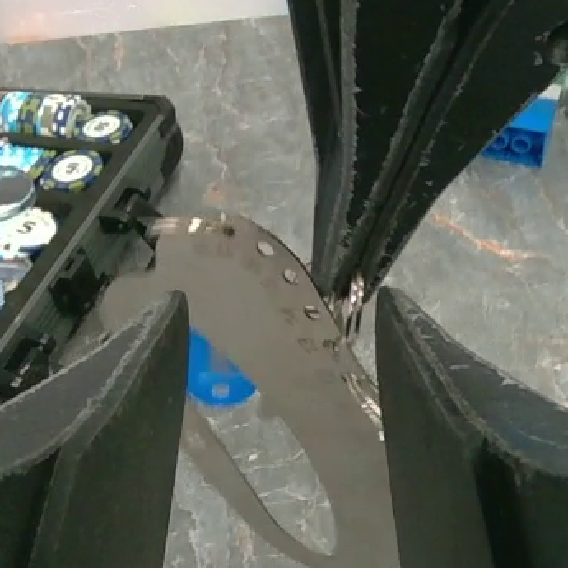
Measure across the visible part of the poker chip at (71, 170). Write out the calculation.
True size ≈ 3.6 cm
Endpoints: (48, 170), (101, 170)
Apparent size = 101 - 48 = 53 px
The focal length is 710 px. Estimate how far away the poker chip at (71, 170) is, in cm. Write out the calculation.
Depth = focal length × true size / apparent size = 710 × 3.6 / 53 = 48.2 cm
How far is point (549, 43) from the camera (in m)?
0.105
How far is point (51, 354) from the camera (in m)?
0.388
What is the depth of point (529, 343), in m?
0.398
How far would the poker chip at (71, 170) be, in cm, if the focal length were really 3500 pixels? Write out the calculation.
Depth = focal length × true size / apparent size = 3500 × 3.6 / 53 = 237.7 cm
